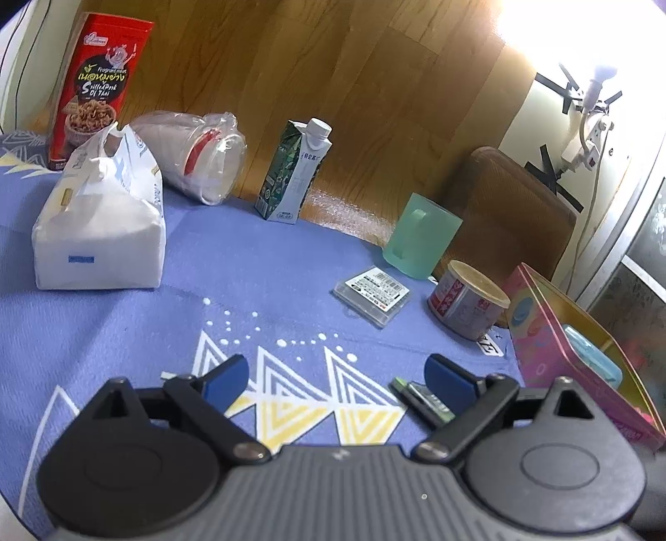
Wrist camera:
The z-distance from the camera to the spot at (140, 176) is 17 cm.
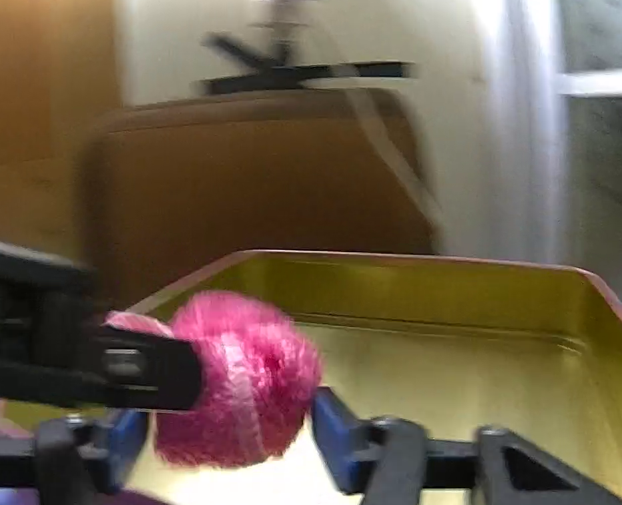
The z-distance from the camera to the spot at (518, 193) is 58 cm.
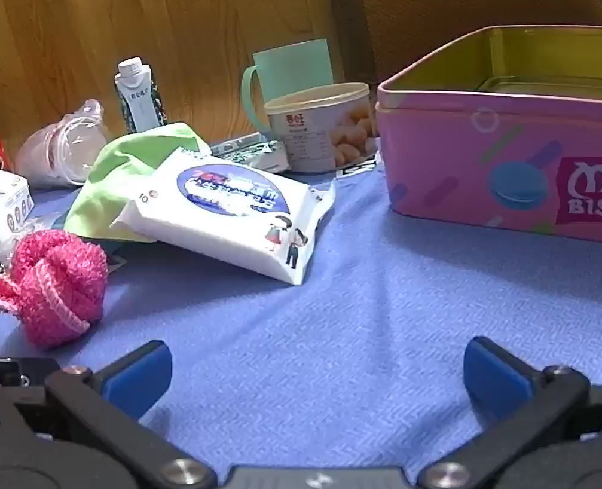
The z-distance from the camera to the spot at (335, 431) is 13 cm.
